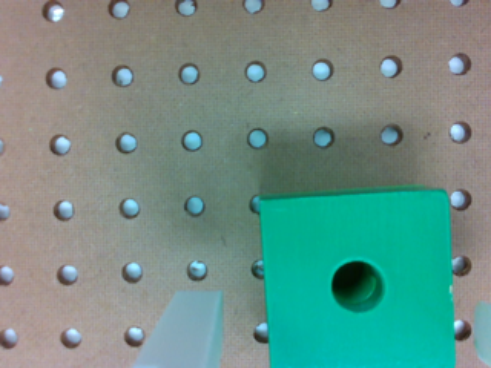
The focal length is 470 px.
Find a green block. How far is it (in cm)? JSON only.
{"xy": [358, 259], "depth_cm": 15.1}
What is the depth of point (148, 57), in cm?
17.8
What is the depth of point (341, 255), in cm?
15.1
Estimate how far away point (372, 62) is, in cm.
17.6
